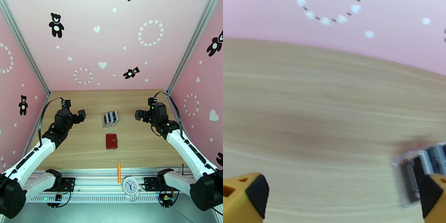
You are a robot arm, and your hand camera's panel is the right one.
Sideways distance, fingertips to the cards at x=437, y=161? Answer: right 7.0 in
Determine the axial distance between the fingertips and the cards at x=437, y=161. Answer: 5.5 in
